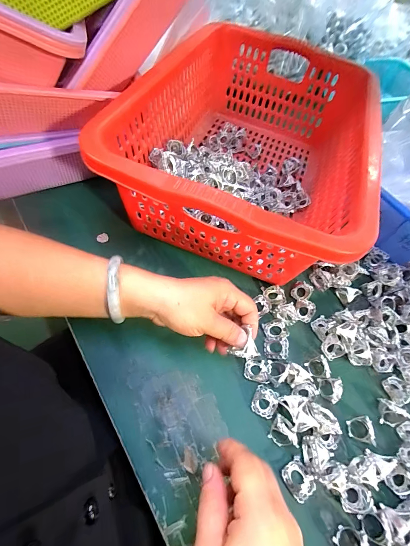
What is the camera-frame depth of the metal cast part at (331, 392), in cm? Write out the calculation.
Opposite edges: (332, 378), (332, 404)
Physical size across the view ~ 3.0 cm
Apparent size = 404 - 378 = 26 px
Focal length ~ 270 px
Distance from the camera = focal length * physical size / apparent size = 270 * 3.0 / 26 = 31.2 cm
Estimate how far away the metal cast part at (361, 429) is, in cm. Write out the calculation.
Opposite edges: (362, 415), (363, 442)
Physical size across the view ~ 2.9 cm
Apparent size = sqrt((363 - 362)**2 + (442 - 415)**2) = 27 px
Distance from the camera = focal length * physical size / apparent size = 270 * 2.9 / 27 = 29.0 cm
